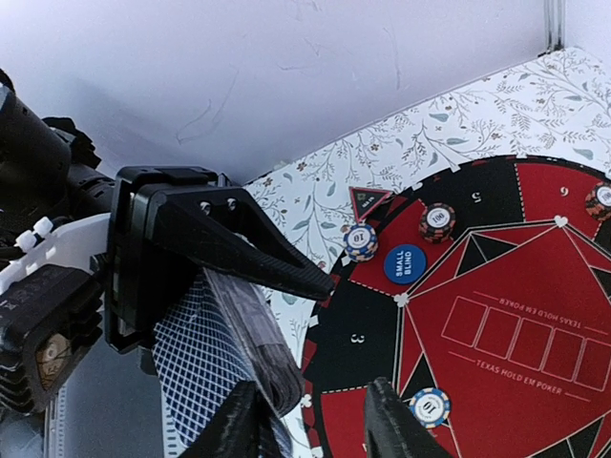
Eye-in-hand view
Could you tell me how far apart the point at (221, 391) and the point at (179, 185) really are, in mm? My estimate is 91 millimeters.
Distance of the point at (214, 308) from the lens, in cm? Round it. Roughly 13 centimeters.
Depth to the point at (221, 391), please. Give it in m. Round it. It's about 0.10 meters away.
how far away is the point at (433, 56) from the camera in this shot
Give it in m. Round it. Looks like 0.48 meters.
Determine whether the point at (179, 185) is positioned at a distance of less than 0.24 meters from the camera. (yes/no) yes
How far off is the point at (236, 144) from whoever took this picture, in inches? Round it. 22 inches from the camera.
